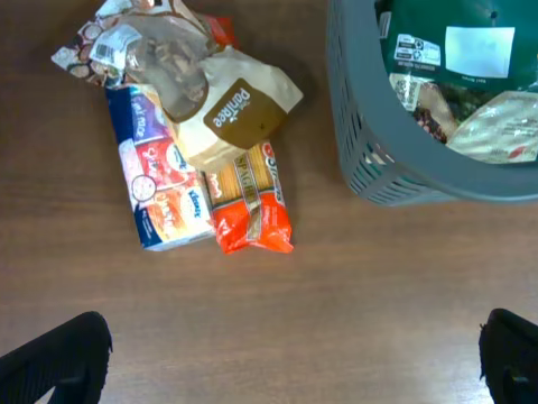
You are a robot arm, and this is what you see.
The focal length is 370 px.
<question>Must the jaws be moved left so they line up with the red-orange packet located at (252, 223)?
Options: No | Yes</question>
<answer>Yes</answer>
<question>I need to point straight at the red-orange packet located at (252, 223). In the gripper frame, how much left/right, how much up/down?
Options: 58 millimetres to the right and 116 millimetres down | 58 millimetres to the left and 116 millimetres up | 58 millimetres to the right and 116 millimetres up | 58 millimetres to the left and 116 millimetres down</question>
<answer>58 millimetres to the left and 116 millimetres down</answer>
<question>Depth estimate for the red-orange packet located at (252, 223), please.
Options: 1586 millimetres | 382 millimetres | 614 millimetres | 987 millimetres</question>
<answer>382 millimetres</answer>
